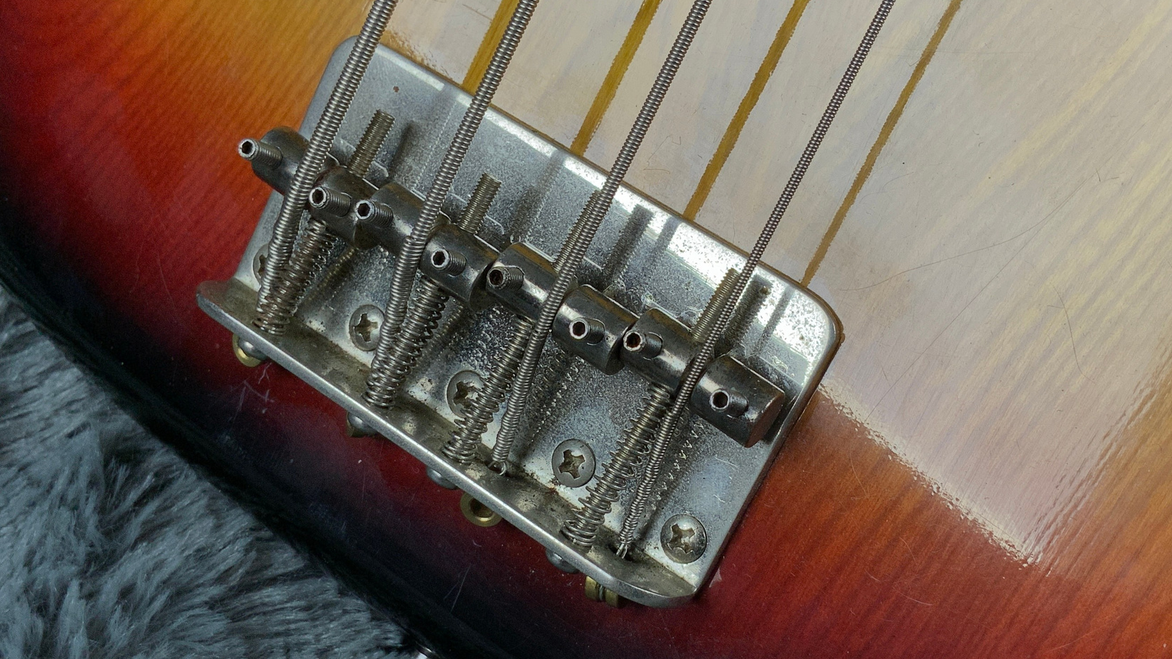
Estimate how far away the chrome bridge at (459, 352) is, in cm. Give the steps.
Edge pixels: (253, 238), (737, 521)
Real size: about 6.9 cm
Size in the image = sqrt((737 - 253)^2 + (521 - 238)^2) = 561 px
Focal length: about 1510 px
Distance from the camera = focal length * real size / size in the image = 1510 * 6.9 / 561 = 18.6 cm
